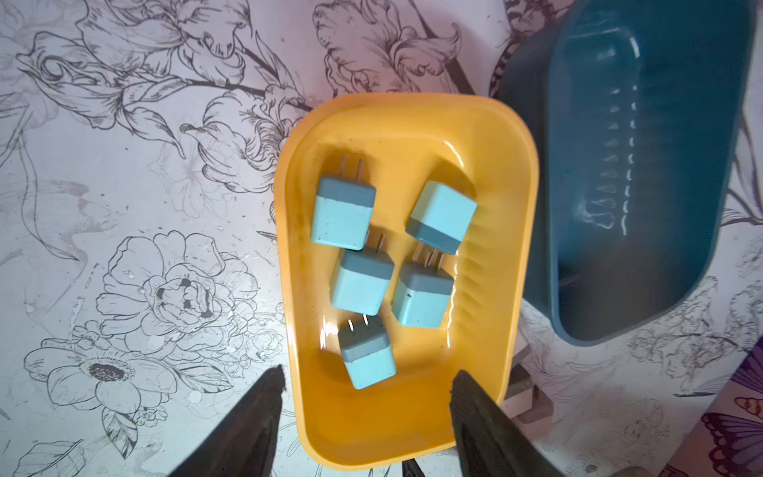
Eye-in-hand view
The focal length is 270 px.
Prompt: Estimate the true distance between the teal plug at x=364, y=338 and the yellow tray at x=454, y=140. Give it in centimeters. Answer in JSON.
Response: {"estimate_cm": 16.9}

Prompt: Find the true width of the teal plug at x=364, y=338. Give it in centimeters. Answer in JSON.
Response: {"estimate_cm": 4.1}

